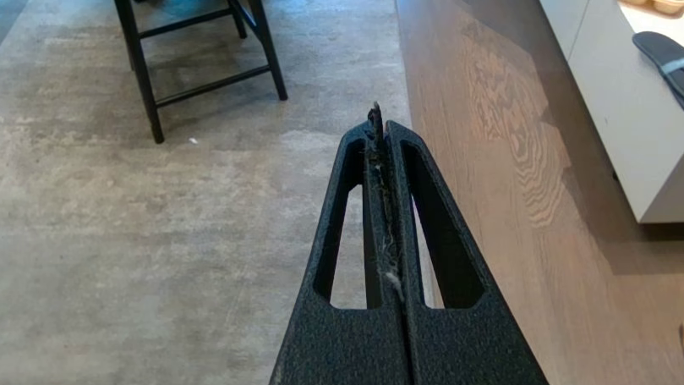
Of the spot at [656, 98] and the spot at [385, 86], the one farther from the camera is the spot at [385, 86].
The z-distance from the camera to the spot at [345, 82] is 1.74 metres.
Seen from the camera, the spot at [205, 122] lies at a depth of 1.65 metres.
